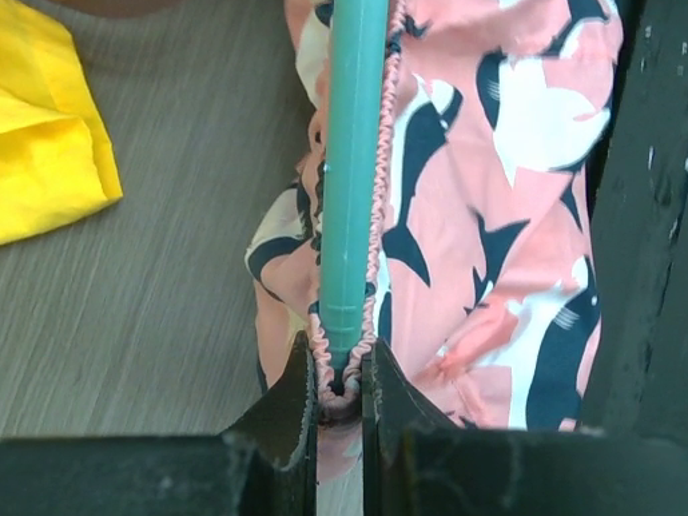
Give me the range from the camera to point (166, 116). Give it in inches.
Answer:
I'd estimate 13.7 in.
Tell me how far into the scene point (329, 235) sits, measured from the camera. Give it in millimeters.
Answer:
Maybe 122 mm.
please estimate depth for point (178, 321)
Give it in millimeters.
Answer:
About 323 mm from the camera.
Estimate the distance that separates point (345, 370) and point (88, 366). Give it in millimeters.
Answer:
Roughly 248 mm.
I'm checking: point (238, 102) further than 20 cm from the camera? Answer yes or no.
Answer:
Yes.
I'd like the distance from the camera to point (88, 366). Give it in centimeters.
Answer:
It's roughly 31.6 cm from the lens.
